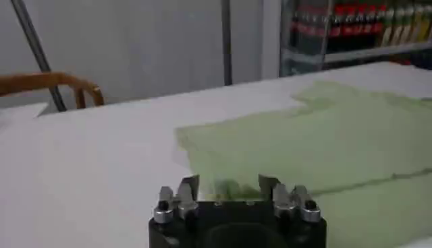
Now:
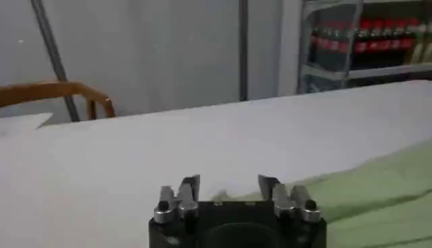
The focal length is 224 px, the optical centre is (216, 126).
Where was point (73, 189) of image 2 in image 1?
[84, 166]
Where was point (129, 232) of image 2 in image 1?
[139, 194]
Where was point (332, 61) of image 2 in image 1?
[310, 45]
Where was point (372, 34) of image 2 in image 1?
[346, 19]
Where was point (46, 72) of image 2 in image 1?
[29, 63]
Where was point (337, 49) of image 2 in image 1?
[315, 33]
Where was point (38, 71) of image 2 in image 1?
[19, 61]
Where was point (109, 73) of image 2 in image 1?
[93, 62]
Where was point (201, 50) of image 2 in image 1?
[185, 36]
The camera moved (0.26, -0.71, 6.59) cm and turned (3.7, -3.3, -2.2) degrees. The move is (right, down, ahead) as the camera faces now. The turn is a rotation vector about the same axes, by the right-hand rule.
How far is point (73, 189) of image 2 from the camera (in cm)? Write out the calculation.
Same point in image 1: (84, 166)
Lens distortion: small
With the camera's turn undone = (84, 166) rotated by (-3.7, 3.3, 2.2) degrees = (98, 175)
Disparity in x = 98 - 73 = 25 px
Pixels from centre = 98 - 216 = -118 px
Depth = (focal length * move right - pixels from centre * move ahead) / disparity = (224 * 0.26 - (-118) * 6.59) / 25 = (58.24 - (-777.62)) / 25 = 835.86 / 25 = 33.4 cm
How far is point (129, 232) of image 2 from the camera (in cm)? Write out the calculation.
Same point in image 1: (139, 194)
Lens distortion: small
With the camera's turn undone = (139, 194) rotated by (-3.7, 3.3, 2.2) degrees = (149, 206)
Disparity in y = 206 - 232 = -26 px
Pixels from centre = 206 - 126 = 80 px
Depth = (focal length * move down - pixels from centre * move ahead) / disparity = (224 * (-0.71) - 80 * 6.59) / (-26) = (-159.04 - 527.2) / (-26) = -686.24 / (-26) = 26.4 cm
